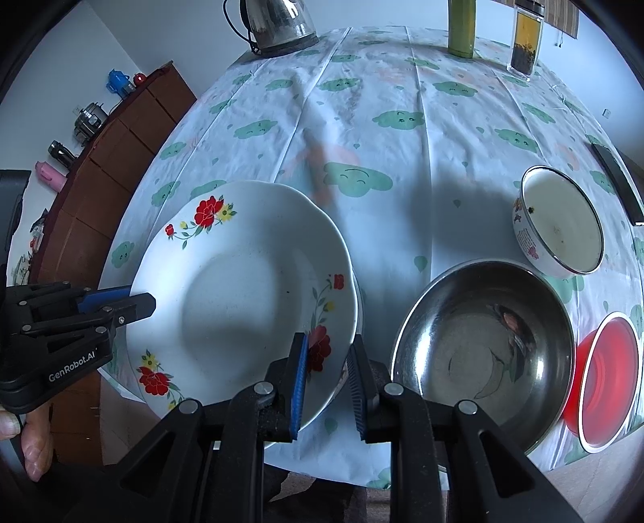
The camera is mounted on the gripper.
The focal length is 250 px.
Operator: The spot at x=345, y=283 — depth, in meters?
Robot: 0.125 meters
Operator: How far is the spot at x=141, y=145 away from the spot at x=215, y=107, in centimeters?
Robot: 179.9 centimeters
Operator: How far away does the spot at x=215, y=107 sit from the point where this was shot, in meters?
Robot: 0.380 meters
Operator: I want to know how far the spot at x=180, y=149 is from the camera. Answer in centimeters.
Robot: 34.8 centimeters
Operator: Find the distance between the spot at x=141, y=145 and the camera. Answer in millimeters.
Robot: 1405 millimeters
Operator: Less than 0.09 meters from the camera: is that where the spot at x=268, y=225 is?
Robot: no
